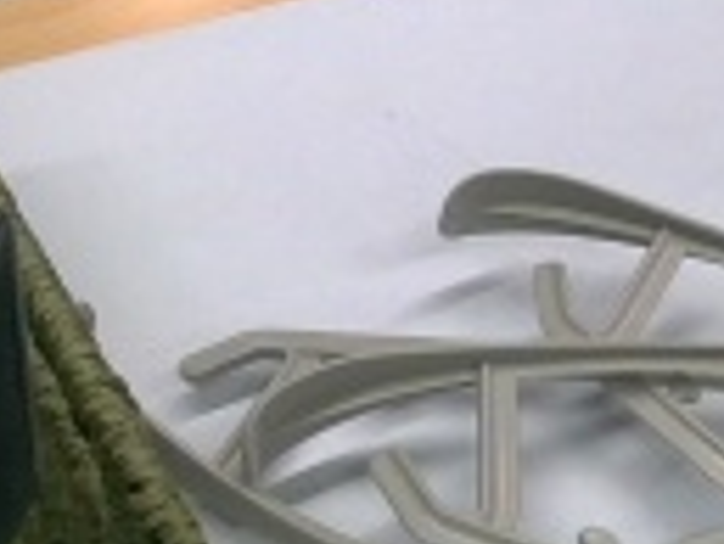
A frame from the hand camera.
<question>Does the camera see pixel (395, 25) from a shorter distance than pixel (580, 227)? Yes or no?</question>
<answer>no</answer>
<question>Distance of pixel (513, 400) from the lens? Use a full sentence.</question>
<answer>From the viewpoint of this photo, pixel (513, 400) is 13.9 inches away.</answer>
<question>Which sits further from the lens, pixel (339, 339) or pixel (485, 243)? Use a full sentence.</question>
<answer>Between pixel (485, 243) and pixel (339, 339), the more distant from the lens is pixel (485, 243).</answer>
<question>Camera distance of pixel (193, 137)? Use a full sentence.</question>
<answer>The estimated depth of pixel (193, 137) from the camera is 18.0 inches.</answer>
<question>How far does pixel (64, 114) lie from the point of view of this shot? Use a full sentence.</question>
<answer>Pixel (64, 114) has a depth from the camera of 18.3 inches.</answer>
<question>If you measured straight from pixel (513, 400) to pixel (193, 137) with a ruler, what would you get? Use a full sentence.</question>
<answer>From pixel (513, 400) to pixel (193, 137) it is 6.8 inches.</answer>
